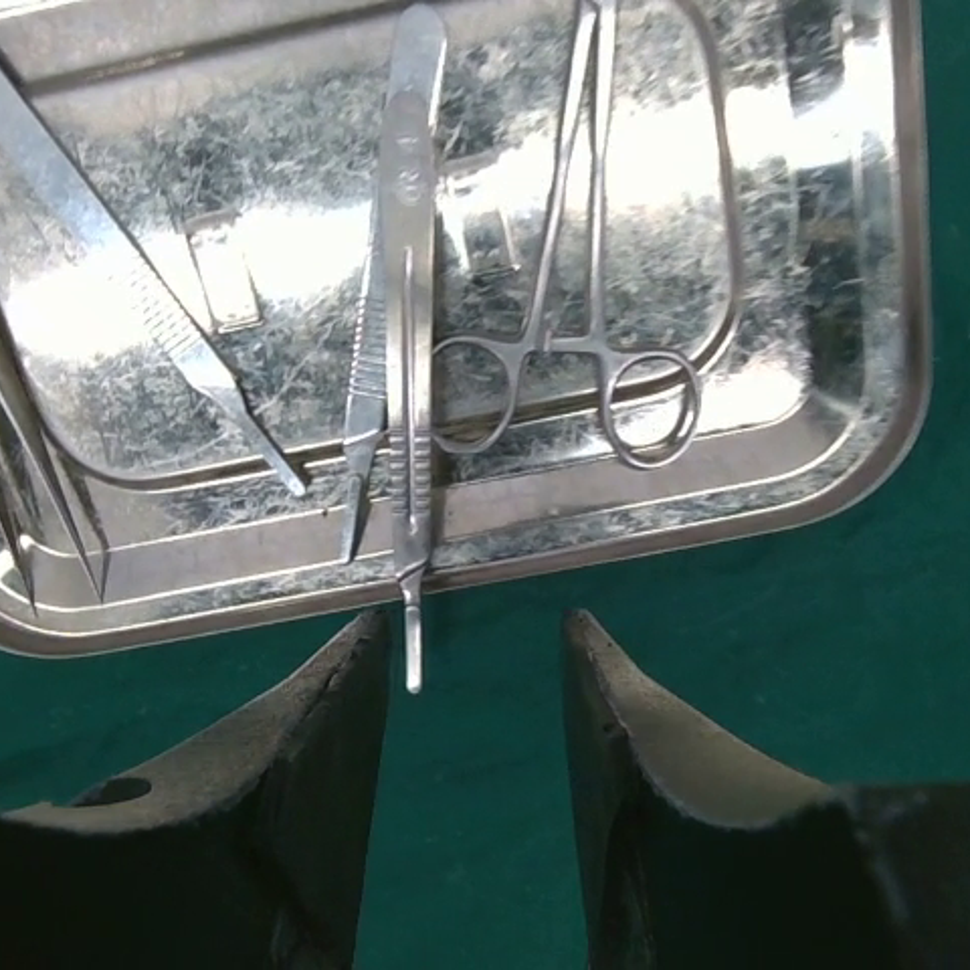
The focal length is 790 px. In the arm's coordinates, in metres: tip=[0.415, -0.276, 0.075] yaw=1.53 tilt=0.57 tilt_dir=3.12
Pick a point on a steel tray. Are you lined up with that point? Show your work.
Steel tray: at (770, 257)
Spot straight below the gripper: (487, 530)
Offset right in the image ≈ 0.066 m
Offset up in the image ≈ 0.068 m
Image right, in the arm's axes = (cos(yaw), sin(yaw)) = (cos(1.53), sin(1.53)) = (0.041, 0.999)
Image up, in the arm's axes = (-sin(yaw), cos(yaw)) = (-0.999, 0.041)
Move = offset right × image right + offset up × image up = 0.066 × (0.041, 0.999) + 0.068 × (-0.999, 0.041) = (-0.065, 0.069) m
New position = tip + move = (0.415, -0.276) + (-0.065, 0.069) = (0.350, -0.207) m
Length of the move = √((-0.065)² + 0.069²) = 0.095 m
Lined up (within 0.02 m)? 0.095 ≥ 0.02, so no
